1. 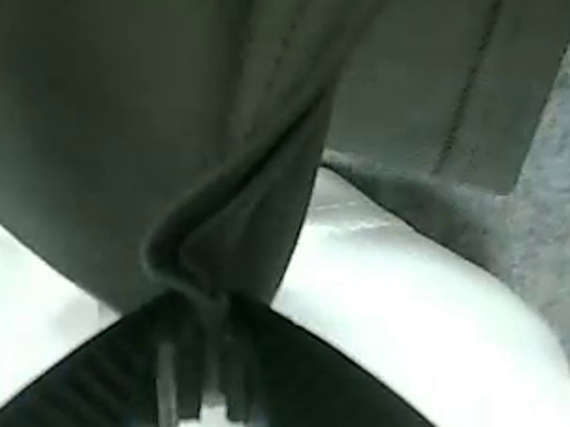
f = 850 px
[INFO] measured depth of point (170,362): 11.7 centimeters
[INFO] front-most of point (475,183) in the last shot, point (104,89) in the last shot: point (104,89) in the last shot
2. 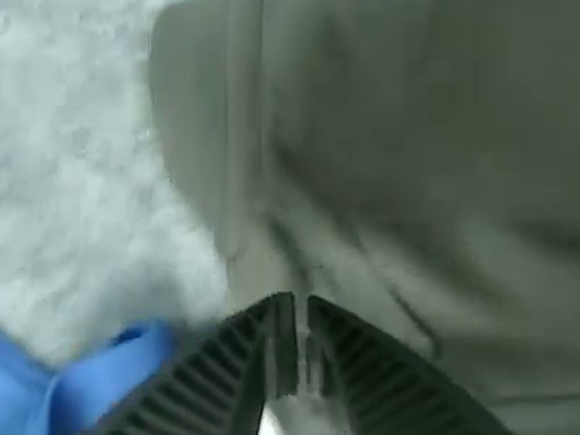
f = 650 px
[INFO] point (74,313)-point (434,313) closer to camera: point (434,313)
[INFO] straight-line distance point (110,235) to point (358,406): 10.0 centimeters
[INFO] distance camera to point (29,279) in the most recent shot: 18.2 centimeters
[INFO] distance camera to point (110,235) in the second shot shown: 17.7 centimeters
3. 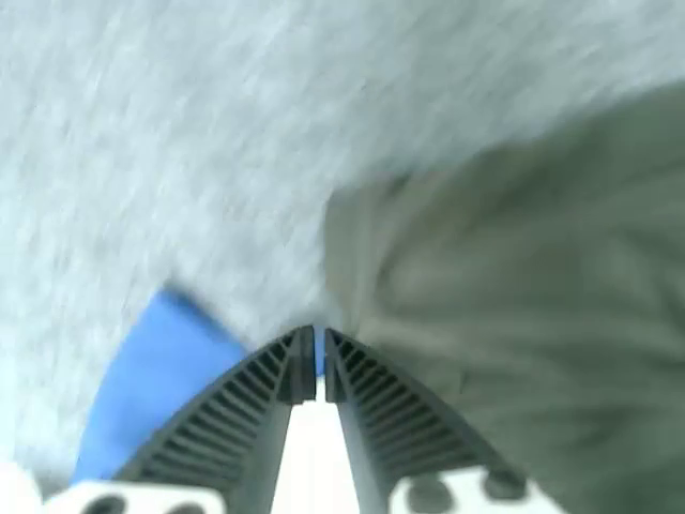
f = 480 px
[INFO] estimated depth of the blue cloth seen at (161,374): 23.4 centimeters
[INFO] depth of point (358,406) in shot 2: 9.8 centimeters
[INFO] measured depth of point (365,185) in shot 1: 20.8 centimeters
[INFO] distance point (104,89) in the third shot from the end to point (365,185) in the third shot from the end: 7.1 centimeters
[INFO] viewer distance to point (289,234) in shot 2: 15.8 centimeters
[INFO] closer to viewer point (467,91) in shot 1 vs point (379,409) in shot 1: point (379,409) in shot 1
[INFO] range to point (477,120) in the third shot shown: 21.7 centimeters
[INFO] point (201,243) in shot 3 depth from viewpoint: 23.9 centimeters
